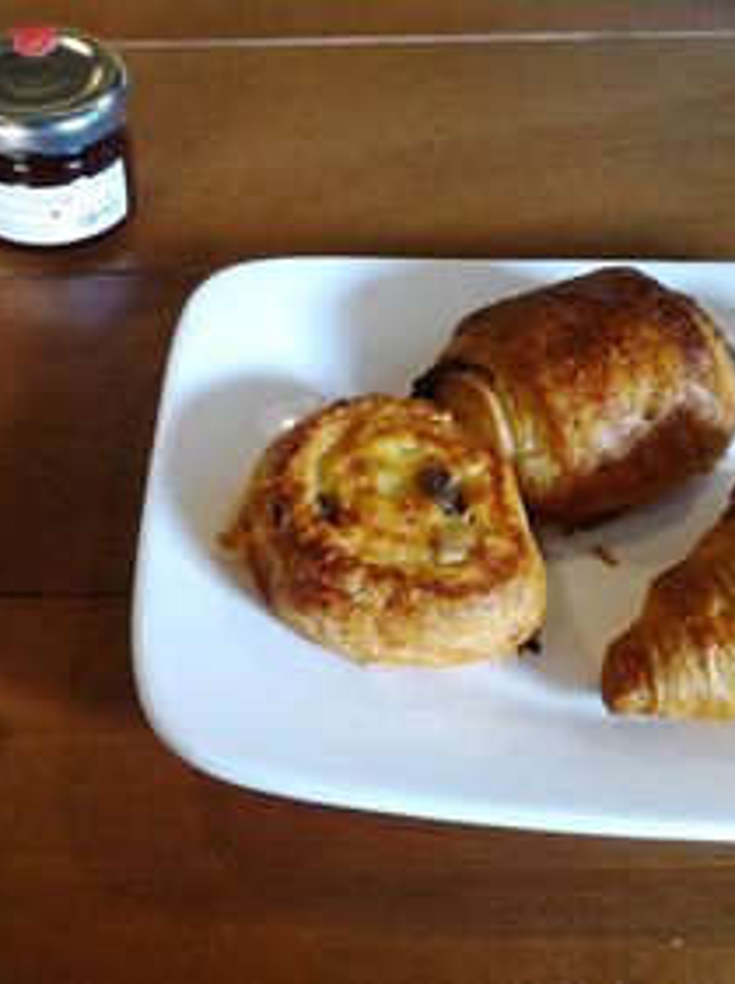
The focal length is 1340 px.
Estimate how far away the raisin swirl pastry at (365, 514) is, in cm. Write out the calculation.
Edges: (222, 540), (537, 540)
True size: about 5.9 cm
Size in the image = 537 - 222 = 315 px
Depth = focal length * true size / size in the image = 1340 * 5.9 / 315 = 25.1 cm
